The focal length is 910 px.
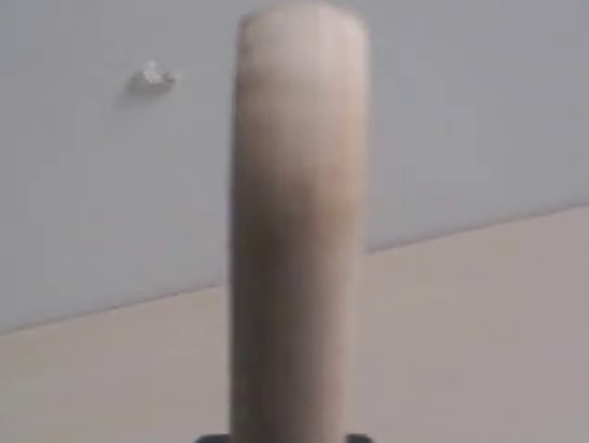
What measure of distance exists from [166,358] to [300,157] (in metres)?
0.417

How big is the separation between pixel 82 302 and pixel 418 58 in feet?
0.769

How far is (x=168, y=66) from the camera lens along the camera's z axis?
45.8 cm

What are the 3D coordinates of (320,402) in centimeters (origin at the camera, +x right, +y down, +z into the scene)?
(0.2, 1.6, 7.9)

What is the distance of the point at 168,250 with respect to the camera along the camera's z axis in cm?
51.2

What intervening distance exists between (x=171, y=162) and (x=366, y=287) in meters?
0.123

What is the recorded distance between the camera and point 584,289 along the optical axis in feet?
1.450

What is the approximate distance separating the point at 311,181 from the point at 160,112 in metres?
0.408

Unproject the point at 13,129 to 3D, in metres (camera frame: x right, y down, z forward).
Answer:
(-0.144, -0.047, 0.472)

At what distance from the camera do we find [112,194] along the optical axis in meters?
0.492

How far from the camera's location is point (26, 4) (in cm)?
43.9

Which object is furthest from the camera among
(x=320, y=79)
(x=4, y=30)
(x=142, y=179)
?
(x=142, y=179)

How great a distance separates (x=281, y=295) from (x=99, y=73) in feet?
1.323

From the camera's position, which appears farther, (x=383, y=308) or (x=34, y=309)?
(x=34, y=309)

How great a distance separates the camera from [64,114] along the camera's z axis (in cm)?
46.9

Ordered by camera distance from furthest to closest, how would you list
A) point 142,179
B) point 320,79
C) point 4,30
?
point 142,179
point 4,30
point 320,79

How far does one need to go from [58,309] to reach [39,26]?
168 millimetres

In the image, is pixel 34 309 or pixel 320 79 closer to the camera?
pixel 320 79

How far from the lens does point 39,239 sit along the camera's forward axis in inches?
19.91

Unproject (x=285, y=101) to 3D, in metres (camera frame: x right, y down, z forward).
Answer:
(-0.001, -0.009, 0.071)

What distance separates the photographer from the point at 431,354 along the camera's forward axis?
42.8cm

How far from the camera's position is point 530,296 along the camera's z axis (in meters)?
0.447

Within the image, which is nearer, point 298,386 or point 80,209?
point 298,386
